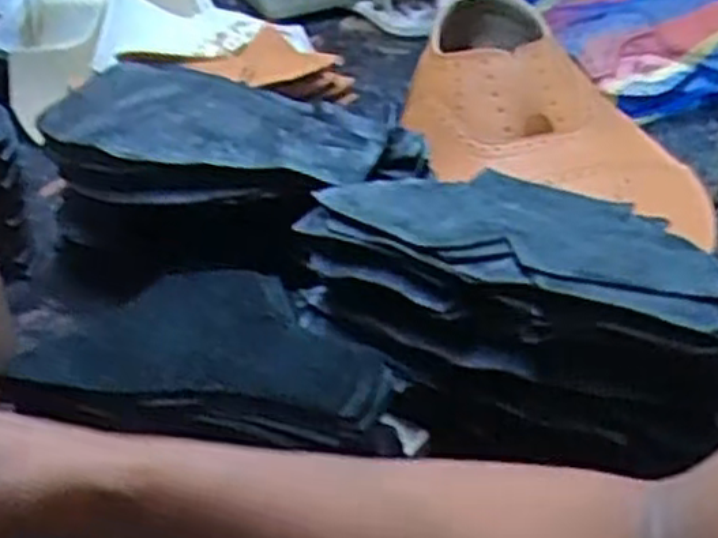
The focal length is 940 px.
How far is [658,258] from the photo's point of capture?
41.8 centimetres

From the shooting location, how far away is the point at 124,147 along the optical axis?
547mm

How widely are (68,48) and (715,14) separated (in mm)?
562

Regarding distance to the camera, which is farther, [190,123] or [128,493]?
[190,123]

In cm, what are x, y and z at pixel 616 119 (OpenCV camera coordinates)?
(19.4, -11.3, 72.2)

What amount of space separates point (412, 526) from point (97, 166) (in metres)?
0.319

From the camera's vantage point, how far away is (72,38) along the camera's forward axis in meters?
0.833

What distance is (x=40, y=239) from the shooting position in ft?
2.171

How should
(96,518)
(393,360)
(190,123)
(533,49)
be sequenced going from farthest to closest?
1. (533,49)
2. (190,123)
3. (393,360)
4. (96,518)

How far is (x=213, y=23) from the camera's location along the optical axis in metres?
0.912

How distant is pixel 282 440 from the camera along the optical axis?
14.47 inches

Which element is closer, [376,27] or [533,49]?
[533,49]

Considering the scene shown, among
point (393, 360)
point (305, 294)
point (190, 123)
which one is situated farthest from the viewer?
point (190, 123)

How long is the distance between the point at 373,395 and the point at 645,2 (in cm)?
60.3

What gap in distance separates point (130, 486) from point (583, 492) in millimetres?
163

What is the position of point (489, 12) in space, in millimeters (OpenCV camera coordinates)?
(103, -203, 754)

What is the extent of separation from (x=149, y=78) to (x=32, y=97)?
0.278m

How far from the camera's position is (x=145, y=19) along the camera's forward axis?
853 millimetres

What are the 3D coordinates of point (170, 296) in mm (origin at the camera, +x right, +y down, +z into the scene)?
(-87, 13, 432)

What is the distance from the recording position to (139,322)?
0.416 metres

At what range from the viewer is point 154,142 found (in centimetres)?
55.0

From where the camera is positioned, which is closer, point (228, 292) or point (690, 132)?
point (228, 292)

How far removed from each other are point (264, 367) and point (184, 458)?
0.192 feet
